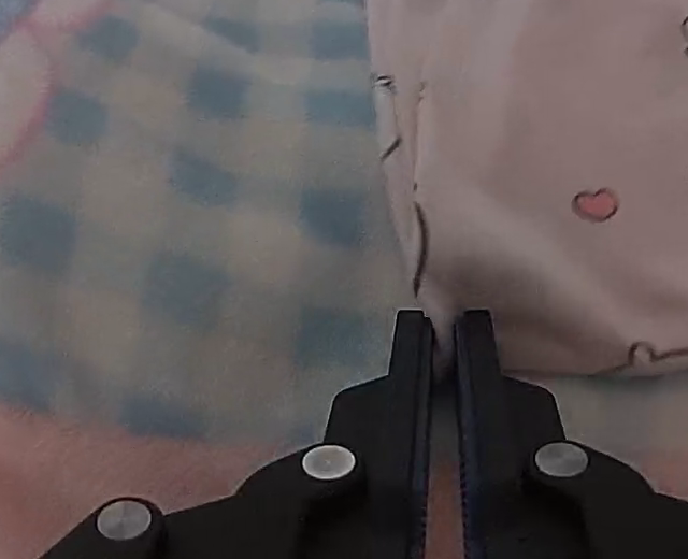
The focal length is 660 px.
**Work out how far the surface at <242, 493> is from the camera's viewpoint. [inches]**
3 inches

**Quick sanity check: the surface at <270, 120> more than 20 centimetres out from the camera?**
no

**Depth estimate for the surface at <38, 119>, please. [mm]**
124 millimetres

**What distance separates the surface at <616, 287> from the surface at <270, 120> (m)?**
0.09 metres

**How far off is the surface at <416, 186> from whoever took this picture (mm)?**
134 millimetres

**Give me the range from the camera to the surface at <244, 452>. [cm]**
12 centimetres

